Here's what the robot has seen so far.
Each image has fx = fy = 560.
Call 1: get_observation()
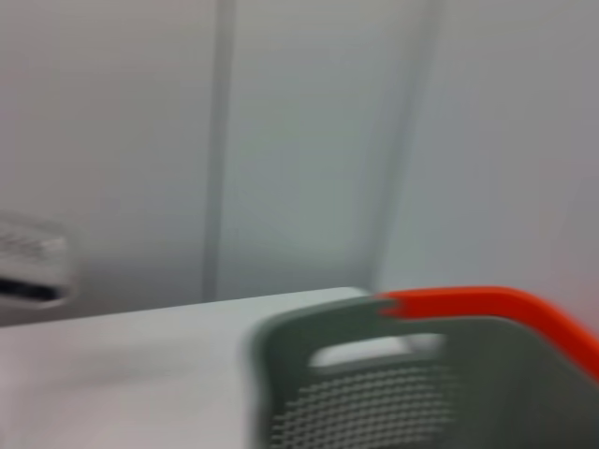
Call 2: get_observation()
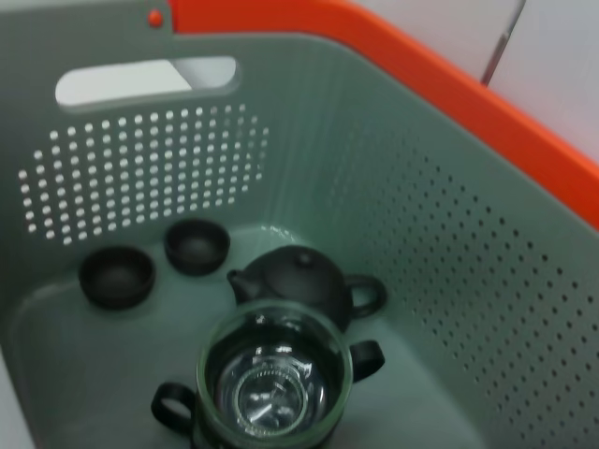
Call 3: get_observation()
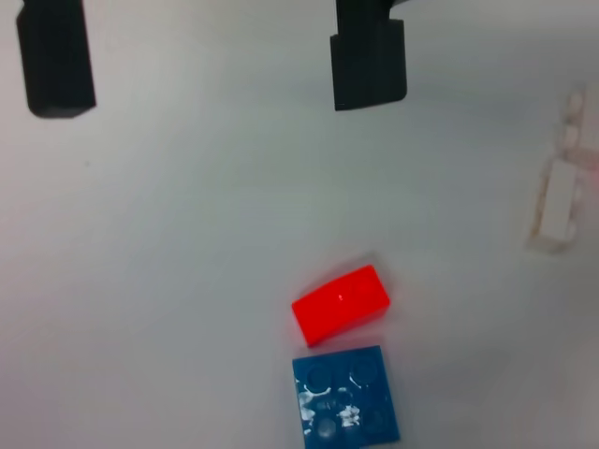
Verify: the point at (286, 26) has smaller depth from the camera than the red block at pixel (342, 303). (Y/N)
N
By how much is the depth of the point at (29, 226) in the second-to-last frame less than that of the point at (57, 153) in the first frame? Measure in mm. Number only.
282
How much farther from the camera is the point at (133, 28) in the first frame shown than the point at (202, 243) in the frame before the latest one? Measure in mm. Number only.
164
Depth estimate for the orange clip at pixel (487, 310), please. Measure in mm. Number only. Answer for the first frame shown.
471
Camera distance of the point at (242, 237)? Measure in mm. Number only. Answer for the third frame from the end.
743
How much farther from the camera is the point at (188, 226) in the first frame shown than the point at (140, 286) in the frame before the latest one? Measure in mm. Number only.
341
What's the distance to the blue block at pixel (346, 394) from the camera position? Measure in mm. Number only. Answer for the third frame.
187
